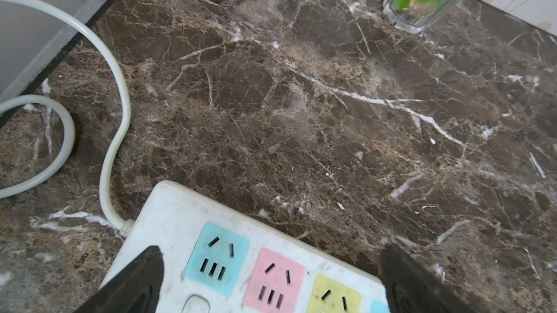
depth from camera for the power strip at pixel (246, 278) 14.9 cm
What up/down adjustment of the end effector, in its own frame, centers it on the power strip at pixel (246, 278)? 6.1 cm down
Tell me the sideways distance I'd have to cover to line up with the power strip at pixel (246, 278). 1.7 cm left
